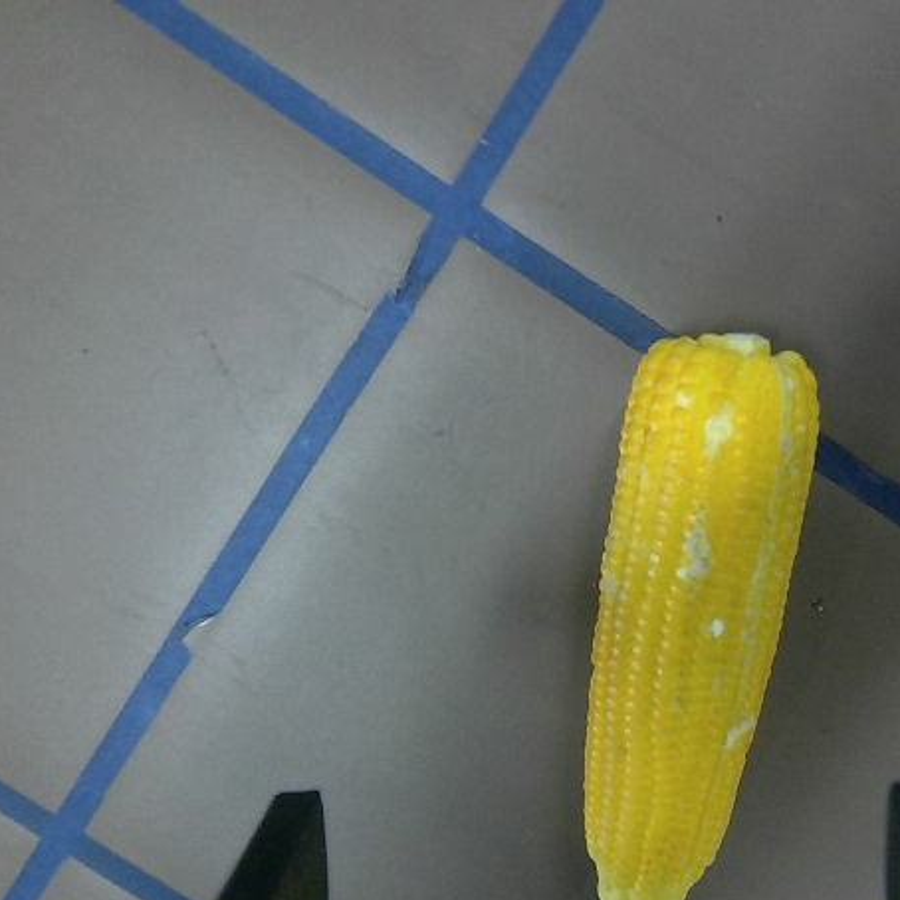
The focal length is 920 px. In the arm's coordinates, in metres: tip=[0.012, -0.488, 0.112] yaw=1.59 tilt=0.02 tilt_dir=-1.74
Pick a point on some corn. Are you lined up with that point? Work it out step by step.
Corn: pixel (716, 447)
Where the gripper would land: (579, 621)
Offset right in the image ≈ 0.034 m
Offset up in the image ≈ 0.057 m
Image right, in the arm's axes = (cos(yaw), sin(yaw)) = (cos(1.59), sin(1.59)) = (-0.019, 1.000)
Image up, in the arm's axes = (-sin(yaw), cos(yaw)) = (-1.000, -0.019)
Move = offset right × image right + offset up × image up = 0.034 × (-0.019, 1.000) + 0.057 × (-1.000, -0.019) = (-0.058, 0.033) m
Target = tip + move = (0.012, -0.488) + (-0.058, 0.033) = (-0.046, -0.455) m
Distance to move = √((-0.058)² + 0.033²) = 0.067 m
Lined up (within 0.02 m)? 0.067 ≥ 0.02, so no
